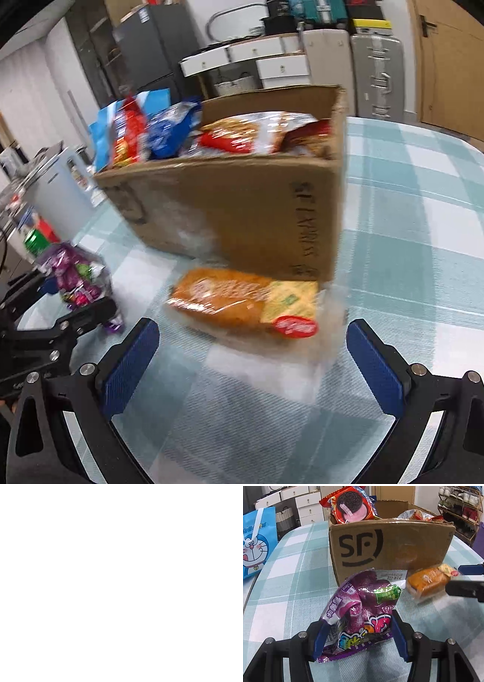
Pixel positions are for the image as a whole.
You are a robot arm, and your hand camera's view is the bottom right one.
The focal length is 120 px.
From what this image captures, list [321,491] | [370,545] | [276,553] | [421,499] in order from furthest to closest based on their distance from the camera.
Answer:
[421,499]
[321,491]
[276,553]
[370,545]

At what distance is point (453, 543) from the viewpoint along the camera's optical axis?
36.9cm

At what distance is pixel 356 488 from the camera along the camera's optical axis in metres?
0.14

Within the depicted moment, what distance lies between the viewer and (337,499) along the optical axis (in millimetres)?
137

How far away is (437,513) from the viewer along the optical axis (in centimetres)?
190.6

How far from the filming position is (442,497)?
4.731ft

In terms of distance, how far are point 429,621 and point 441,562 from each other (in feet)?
0.49

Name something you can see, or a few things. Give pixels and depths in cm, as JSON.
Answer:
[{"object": "cookie pack", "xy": [352, 504], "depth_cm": 14.1}, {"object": "purple bag", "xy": [362, 606], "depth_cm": 9.5}, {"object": "box", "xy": [391, 543], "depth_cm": 17.0}]

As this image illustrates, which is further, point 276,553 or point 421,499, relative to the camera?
point 421,499

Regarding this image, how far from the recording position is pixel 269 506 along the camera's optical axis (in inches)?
43.81

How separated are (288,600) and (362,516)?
8.02 inches

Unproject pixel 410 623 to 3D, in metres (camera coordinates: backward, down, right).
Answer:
(-0.173, 0.063, 0.074)

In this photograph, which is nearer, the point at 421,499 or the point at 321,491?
the point at 321,491

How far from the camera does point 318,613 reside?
191 millimetres

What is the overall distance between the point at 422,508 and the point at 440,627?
0.910ft

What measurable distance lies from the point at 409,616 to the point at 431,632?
0.156 ft

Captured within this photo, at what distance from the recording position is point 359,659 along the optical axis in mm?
141

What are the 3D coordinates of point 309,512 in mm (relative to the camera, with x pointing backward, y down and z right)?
(-1472, -1093, -827)
